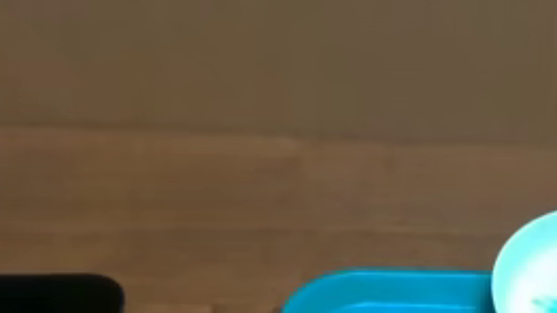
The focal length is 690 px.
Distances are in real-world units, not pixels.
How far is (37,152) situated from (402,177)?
297 mm

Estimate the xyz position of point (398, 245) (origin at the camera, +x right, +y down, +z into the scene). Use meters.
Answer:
(0.080, 0.059, 0.452)

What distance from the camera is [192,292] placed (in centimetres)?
41.3

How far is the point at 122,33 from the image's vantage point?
2.043ft

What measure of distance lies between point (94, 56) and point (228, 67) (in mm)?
114

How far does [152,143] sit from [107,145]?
0.116ft

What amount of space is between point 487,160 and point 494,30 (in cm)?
10.9

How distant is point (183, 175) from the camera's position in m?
0.554

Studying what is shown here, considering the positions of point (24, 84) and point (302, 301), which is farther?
point (24, 84)

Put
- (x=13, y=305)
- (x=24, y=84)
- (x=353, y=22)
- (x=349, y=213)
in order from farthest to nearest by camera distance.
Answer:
(x=24, y=84) > (x=353, y=22) > (x=349, y=213) > (x=13, y=305)

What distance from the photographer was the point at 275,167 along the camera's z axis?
56.7 cm

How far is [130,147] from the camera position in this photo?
0.606 metres

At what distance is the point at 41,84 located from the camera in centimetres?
65.1

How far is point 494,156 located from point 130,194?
0.296 metres

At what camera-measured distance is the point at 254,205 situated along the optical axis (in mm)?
507

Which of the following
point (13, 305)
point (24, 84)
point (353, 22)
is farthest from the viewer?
point (24, 84)

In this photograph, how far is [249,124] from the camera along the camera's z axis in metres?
0.637

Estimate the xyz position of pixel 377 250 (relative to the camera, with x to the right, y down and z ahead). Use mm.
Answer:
(65, 61, 447)

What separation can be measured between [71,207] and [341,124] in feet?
0.784

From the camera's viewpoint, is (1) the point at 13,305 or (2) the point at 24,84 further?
(2) the point at 24,84

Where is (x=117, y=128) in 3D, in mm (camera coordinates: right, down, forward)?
(-137, -22, 641)

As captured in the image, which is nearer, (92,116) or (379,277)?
(379,277)

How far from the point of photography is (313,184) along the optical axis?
0.537 metres
